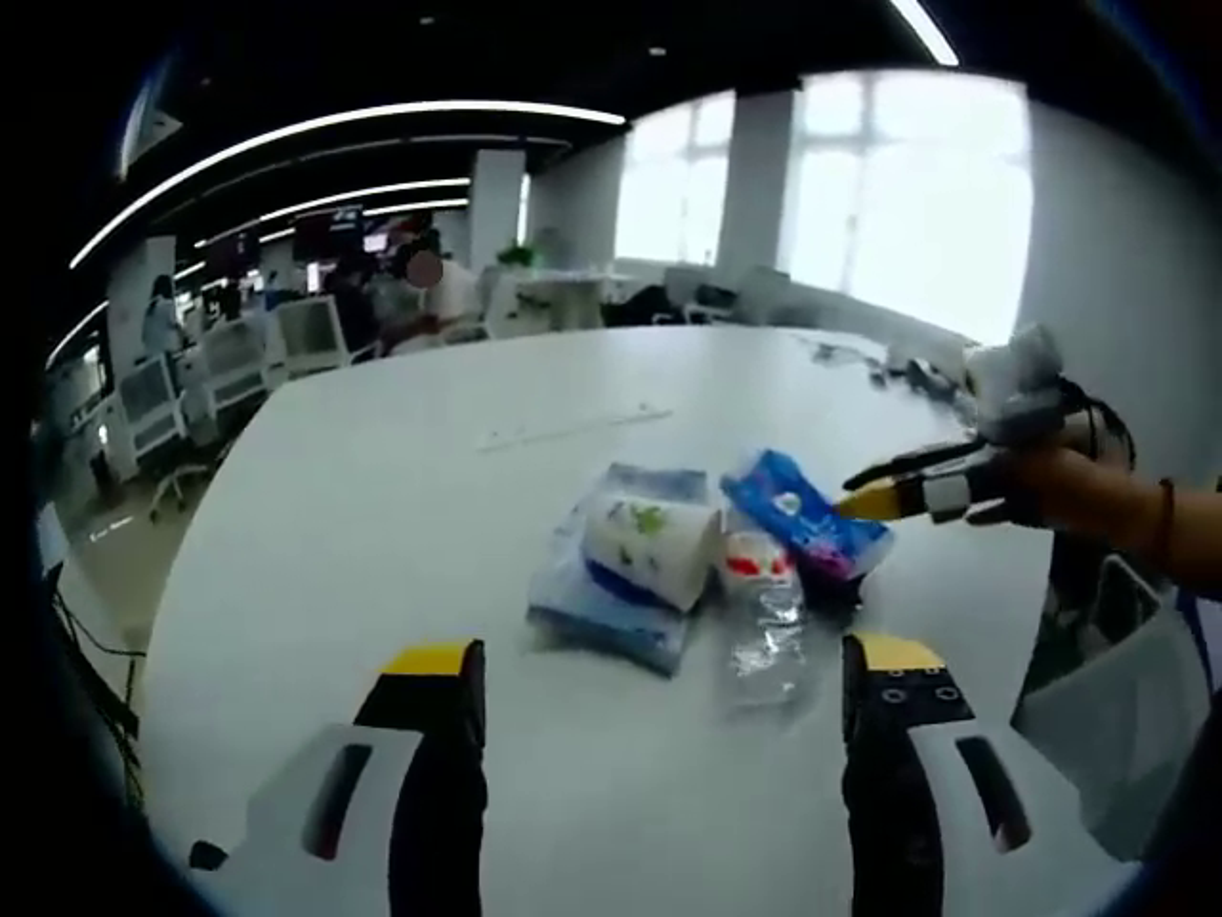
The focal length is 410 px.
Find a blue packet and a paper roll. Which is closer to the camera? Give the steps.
Blue packet: at (770, 491), depth: about 31.4 cm
Paper roll: at (655, 543), depth: about 25.7 cm
Compare the depths: 25.7 < 31.4
Closer to the camera: paper roll
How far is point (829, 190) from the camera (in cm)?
207.5
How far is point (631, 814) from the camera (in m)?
0.15
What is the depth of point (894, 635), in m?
0.27
